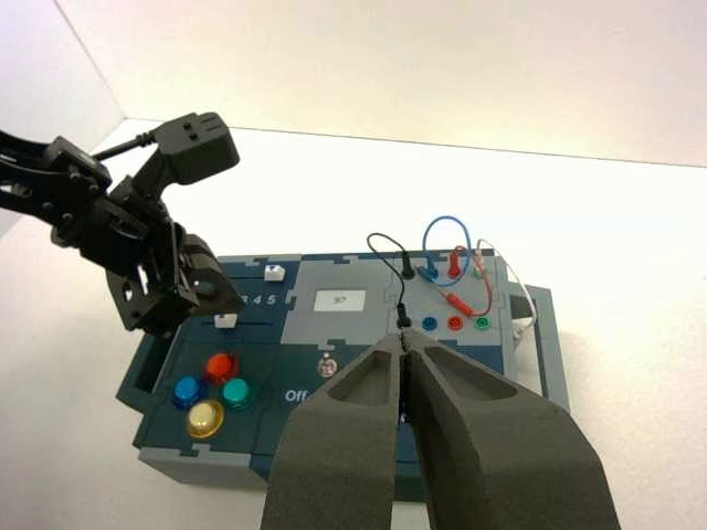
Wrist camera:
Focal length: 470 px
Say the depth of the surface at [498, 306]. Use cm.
41.1 centimeters
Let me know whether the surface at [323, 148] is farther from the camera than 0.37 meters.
yes
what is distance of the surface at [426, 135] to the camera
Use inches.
28.1 inches
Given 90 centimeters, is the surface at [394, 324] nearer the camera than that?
yes
